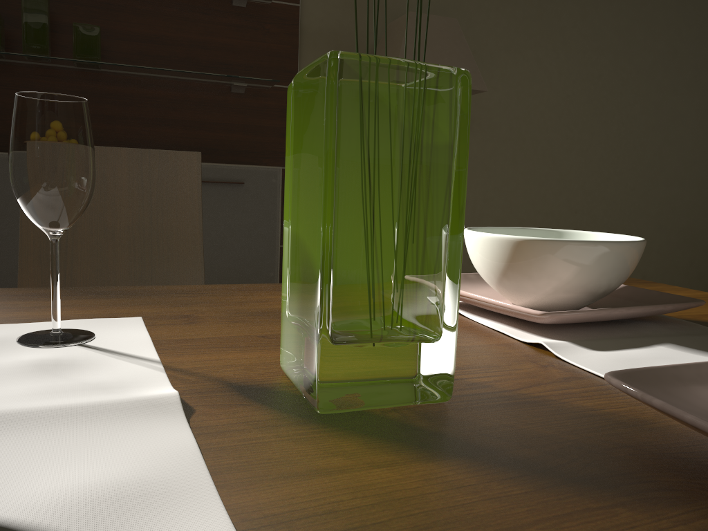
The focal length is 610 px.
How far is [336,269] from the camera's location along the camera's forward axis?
1.38 ft

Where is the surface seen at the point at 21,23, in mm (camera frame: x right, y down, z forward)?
(-1448, -1051, 2666)

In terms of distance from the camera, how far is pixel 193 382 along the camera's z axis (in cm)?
50

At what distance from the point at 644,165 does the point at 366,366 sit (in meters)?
4.15

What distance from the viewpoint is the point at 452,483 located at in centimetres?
34

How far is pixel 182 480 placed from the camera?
12.8 inches

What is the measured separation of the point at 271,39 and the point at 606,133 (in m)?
2.21

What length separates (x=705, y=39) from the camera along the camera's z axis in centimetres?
409

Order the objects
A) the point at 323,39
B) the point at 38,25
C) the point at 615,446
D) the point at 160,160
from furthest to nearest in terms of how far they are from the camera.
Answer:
the point at 323,39
the point at 38,25
the point at 160,160
the point at 615,446

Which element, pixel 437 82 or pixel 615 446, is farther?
pixel 437 82

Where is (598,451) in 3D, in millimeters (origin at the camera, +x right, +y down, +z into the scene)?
(157, 119, 394)

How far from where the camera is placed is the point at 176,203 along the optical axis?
4.35 feet

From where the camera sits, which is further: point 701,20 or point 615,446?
point 701,20

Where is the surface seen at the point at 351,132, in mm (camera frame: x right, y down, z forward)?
(-2, -90, 413)

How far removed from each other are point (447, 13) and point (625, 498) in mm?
3455

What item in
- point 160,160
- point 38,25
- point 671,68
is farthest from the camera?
point 671,68

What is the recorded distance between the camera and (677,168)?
4149 mm

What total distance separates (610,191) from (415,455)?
3994 mm

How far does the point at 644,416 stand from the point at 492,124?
333 centimetres

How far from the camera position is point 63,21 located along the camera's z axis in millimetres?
2722

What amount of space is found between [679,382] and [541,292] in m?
0.32

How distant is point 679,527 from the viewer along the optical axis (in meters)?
0.31
